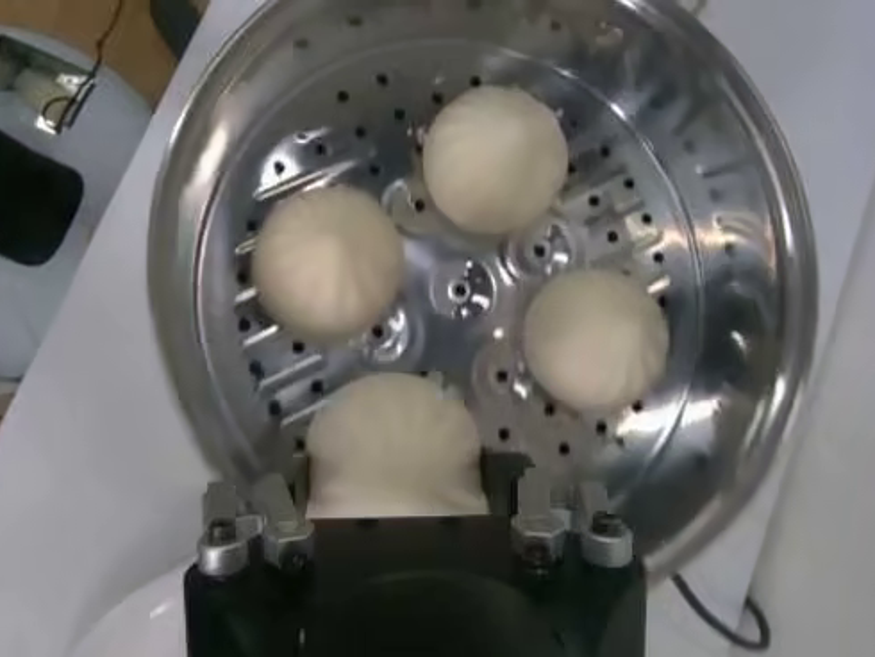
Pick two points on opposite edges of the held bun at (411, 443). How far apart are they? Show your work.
True span ≈ 6.9 cm
Edges: (306, 446), (481, 442)
Span in pixels = √((481 − 306)² + (446 − 442)²) = 175 px
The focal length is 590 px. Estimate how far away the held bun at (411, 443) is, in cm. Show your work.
Depth = focal length × true span ÷ span in pixels = 590 × 6.9 ÷ 175 = 23.3 cm
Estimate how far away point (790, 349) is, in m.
0.261
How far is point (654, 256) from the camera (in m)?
0.325
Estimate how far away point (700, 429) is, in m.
0.294
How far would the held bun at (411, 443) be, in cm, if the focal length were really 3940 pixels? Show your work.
Depth = focal length × true span ÷ span in pixels = 3940 × 6.9 ÷ 175 = 155.3 cm
